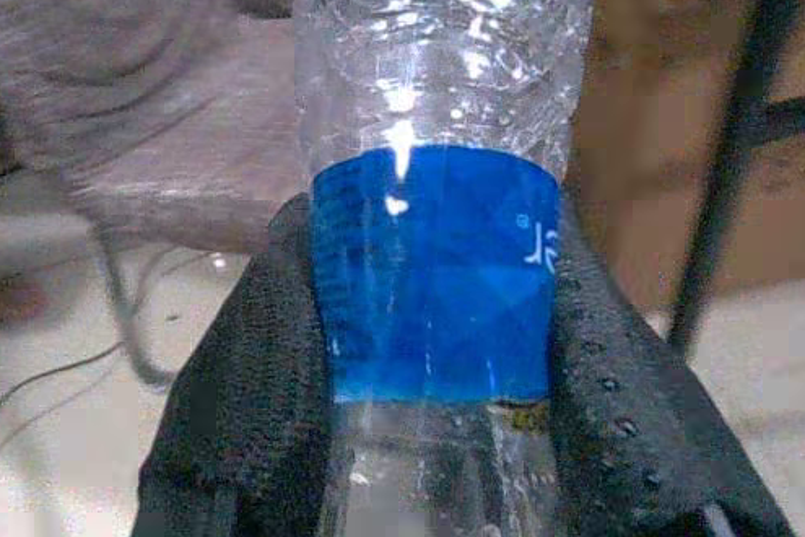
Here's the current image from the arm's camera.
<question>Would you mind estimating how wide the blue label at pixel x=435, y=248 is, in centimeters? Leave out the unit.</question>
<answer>2.5</answer>
